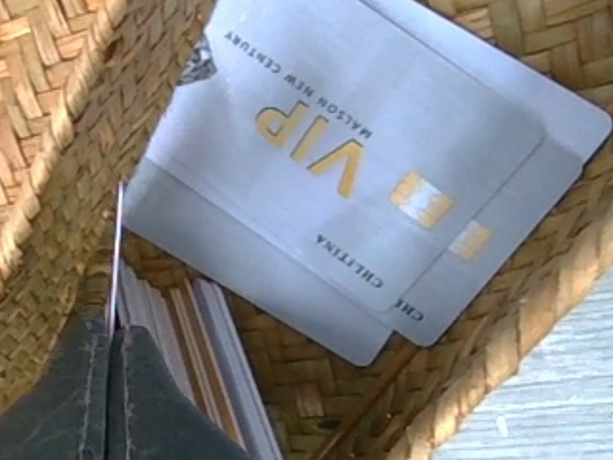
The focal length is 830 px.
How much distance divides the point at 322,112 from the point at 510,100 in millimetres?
38

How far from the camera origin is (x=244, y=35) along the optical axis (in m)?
0.185

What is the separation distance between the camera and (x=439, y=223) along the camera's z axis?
187 mm

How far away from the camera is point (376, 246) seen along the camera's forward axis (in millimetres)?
193

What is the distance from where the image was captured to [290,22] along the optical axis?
181mm

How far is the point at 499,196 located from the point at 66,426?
0.117m

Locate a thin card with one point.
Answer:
(115, 261)

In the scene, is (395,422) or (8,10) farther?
(8,10)

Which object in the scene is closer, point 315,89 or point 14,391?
point 315,89

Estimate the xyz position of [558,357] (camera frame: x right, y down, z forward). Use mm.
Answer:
(55, 29, 201)

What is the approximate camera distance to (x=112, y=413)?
96 mm

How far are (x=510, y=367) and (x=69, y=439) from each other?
0.242ft

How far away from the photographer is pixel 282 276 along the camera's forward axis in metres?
0.204

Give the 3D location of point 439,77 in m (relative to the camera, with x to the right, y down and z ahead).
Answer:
(0.026, -0.031, 0.178)

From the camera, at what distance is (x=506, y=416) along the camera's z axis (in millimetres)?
209

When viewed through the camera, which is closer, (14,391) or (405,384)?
(405,384)

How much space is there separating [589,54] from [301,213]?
66mm

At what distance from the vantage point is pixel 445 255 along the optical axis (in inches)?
7.46
